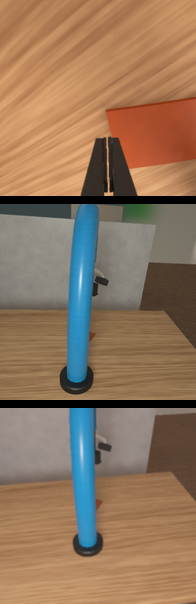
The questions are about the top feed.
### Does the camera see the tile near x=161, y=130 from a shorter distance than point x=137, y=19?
no

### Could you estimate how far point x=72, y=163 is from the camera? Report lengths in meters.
0.24

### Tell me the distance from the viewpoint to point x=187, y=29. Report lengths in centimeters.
15

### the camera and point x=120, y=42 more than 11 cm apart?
yes

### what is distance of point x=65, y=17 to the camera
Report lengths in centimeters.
15

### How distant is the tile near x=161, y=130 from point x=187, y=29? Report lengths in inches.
3

